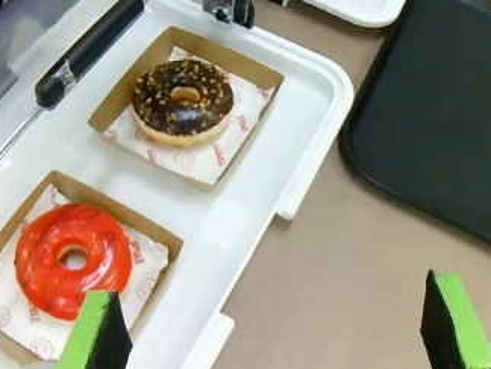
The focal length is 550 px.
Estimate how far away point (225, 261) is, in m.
0.446
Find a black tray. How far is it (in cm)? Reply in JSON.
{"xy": [465, 125], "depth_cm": 55.4}
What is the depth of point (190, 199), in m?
0.475
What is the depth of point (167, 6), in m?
0.581
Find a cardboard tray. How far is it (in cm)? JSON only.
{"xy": [82, 193], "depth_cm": 44.5}
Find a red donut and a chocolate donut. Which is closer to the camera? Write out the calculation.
Red donut: pixel (55, 287), depth ≈ 38.5 cm
Chocolate donut: pixel (182, 99), depth ≈ 50.1 cm
Depths: 38.5 < 50.1
Closer to the camera: red donut
